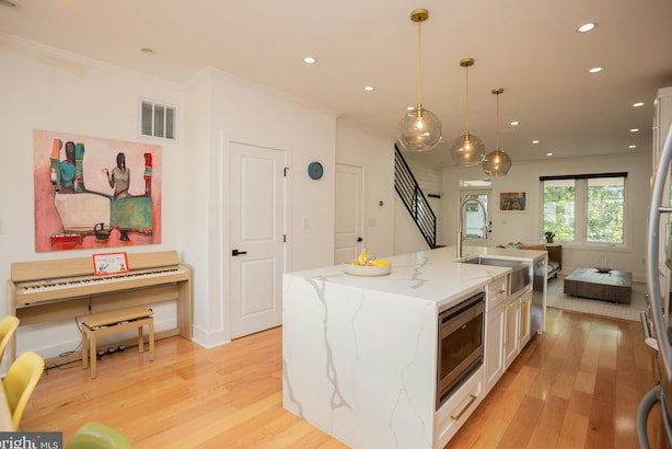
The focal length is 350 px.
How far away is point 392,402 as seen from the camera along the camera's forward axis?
6.03ft

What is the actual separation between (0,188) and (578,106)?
6157 millimetres

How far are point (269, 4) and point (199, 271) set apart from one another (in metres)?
2.55

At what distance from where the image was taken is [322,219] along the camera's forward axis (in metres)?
4.60

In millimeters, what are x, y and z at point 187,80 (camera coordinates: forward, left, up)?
(3682, 1577, 1530)

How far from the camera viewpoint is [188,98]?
379cm

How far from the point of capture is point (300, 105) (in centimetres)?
428

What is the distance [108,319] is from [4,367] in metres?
0.88

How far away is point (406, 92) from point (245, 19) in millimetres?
2114

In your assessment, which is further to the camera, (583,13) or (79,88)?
(79,88)

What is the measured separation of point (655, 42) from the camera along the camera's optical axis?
275cm

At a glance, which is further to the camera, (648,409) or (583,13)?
(583,13)

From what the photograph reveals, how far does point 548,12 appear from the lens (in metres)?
2.37

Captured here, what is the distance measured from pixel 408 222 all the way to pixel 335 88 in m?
3.75

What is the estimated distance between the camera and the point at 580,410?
7.91 feet

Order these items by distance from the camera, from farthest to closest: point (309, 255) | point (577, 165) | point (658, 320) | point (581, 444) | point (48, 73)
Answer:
point (577, 165), point (309, 255), point (48, 73), point (581, 444), point (658, 320)

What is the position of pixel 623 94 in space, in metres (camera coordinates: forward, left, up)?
(3.95, -3.28, 1.48)

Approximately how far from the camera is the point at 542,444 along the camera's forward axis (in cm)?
205

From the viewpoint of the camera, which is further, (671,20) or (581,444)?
(671,20)

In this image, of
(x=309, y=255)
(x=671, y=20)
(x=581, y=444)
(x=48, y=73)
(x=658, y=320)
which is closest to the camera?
(x=658, y=320)

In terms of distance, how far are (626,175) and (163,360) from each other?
932 cm

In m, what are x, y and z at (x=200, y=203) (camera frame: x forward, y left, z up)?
(3.59, 1.40, 0.22)

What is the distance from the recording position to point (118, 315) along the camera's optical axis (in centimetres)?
303
